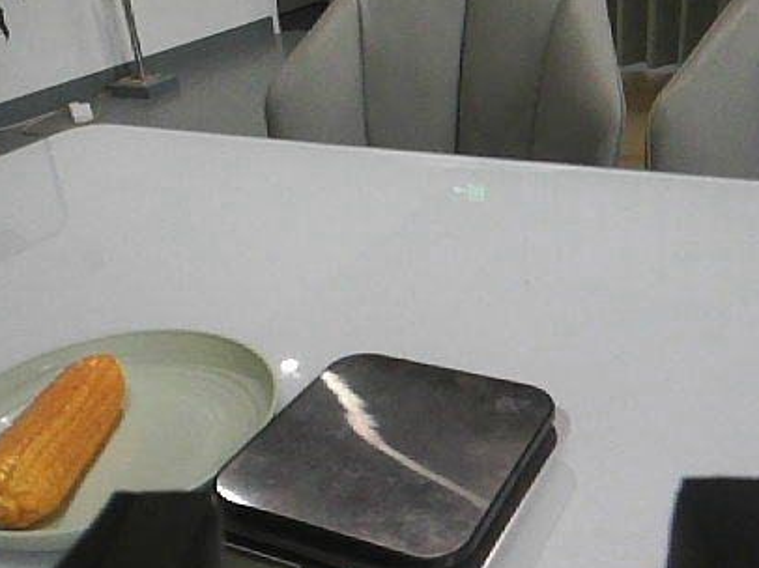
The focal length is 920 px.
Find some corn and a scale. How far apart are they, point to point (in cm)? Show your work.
Corn: pixel (38, 460), depth ≈ 46.5 cm
Scale: pixel (369, 507), depth ≈ 41.8 cm
Gap across the image ≈ 16.9 cm
Depth gap = 46.5 - 41.8 = 4.7 cm
Total distance = √(gap across the image² + depth gap²) = √(16.9² + 4.7²) = 17.5 cm
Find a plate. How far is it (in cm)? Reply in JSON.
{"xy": [199, 387], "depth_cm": 57.3}
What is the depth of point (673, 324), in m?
0.63
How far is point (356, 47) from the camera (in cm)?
127.3
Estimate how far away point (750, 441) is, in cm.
50.7
